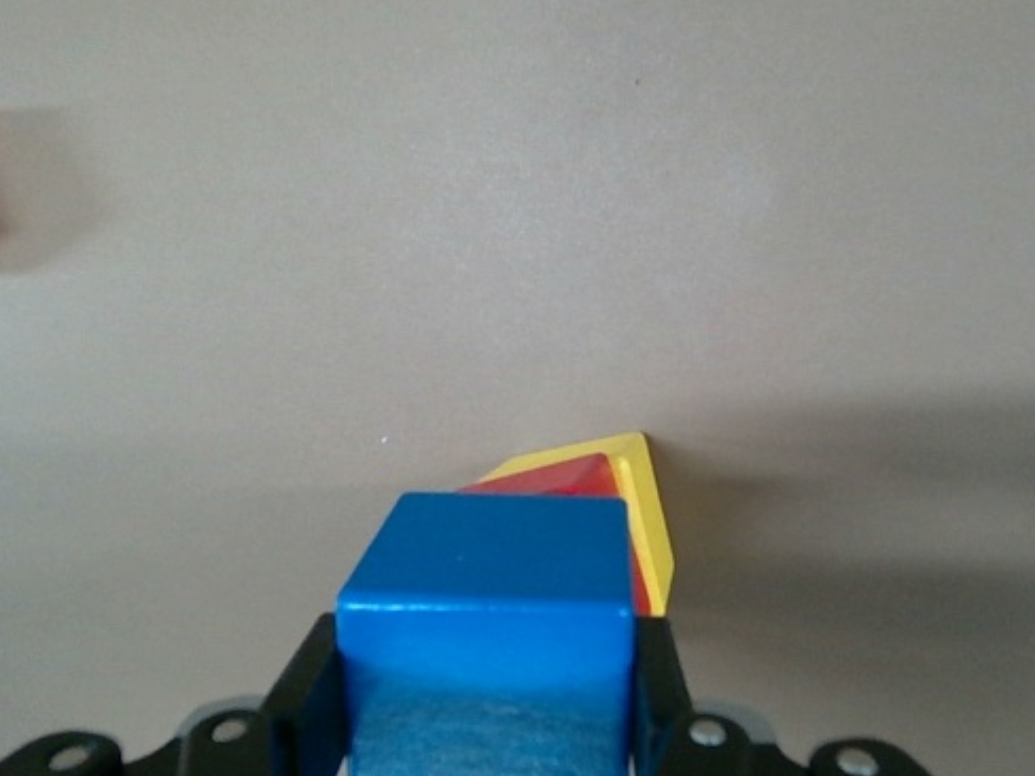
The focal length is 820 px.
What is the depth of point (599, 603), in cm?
13.8
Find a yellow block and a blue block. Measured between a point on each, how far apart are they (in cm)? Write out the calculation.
Yellow block: pixel (628, 456), depth ≈ 24.9 cm
Blue block: pixel (484, 613), depth ≈ 13.8 cm
Difference in the image plane ≈ 3.7 cm
Depth difference = 24.9 − 13.8 = 11.1 cm
Distance = √(difference in the image plane² + depth difference²) = √(3.7² + 11.1²) = 11.7 cm
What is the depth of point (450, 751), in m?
0.14
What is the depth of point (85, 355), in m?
0.33
